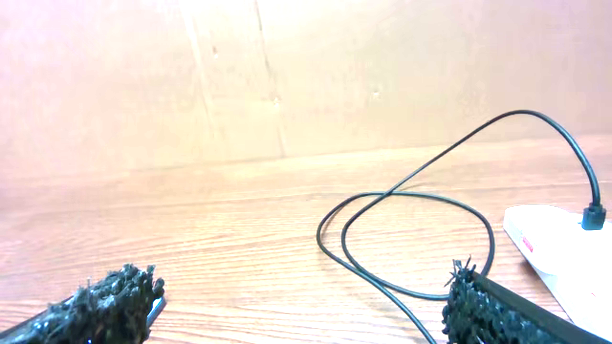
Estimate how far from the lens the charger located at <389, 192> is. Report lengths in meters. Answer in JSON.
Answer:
{"value_m": 0.469}
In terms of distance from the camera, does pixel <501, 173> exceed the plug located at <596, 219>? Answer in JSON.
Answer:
{"value": true}
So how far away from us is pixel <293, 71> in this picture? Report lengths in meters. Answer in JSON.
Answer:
{"value_m": 0.582}
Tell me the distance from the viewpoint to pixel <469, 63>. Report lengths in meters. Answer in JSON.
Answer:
{"value_m": 0.527}
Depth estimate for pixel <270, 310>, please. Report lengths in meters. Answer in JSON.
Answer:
{"value_m": 0.313}
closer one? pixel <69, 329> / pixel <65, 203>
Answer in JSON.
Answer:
{"value": "pixel <69, 329>"}
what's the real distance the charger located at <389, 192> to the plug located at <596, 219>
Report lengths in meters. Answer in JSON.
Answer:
{"value_m": 0.241}
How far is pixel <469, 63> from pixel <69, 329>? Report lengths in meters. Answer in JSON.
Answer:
{"value_m": 0.610}
